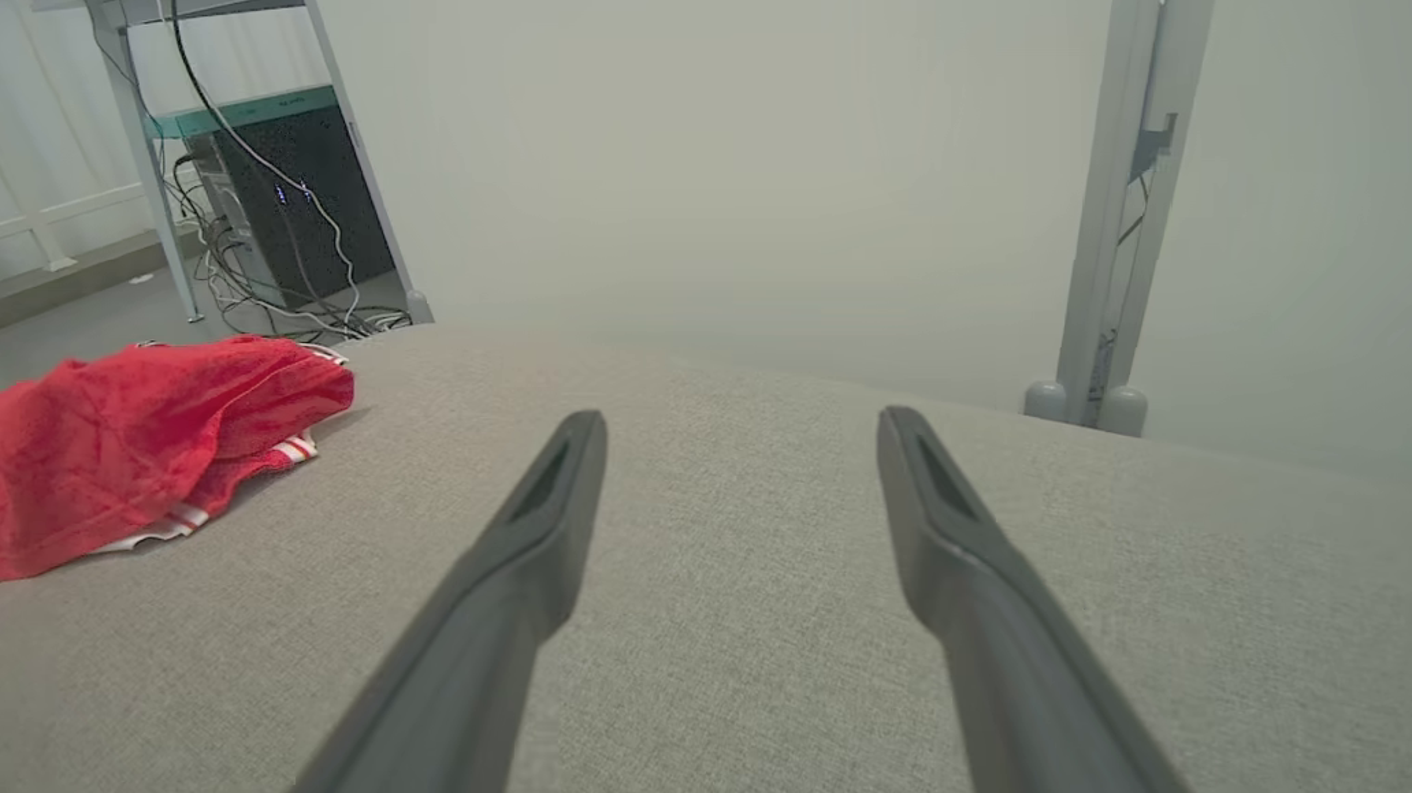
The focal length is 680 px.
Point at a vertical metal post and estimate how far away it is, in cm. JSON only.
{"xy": [18, 182], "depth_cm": 211.7}
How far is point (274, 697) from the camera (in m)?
0.285
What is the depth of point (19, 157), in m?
2.110
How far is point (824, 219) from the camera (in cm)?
73.2
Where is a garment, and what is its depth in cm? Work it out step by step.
Pixel: (49, 469)
Edges: (103, 358), (153, 534)
Apparent size = sqrt((153 - 103)^2 + (534 - 358)^2) = 183 px
Physical size: about 10.3 cm
Depth = focal length * physical size / apparent size = 680 * 10.3 / 183 = 38.3 cm
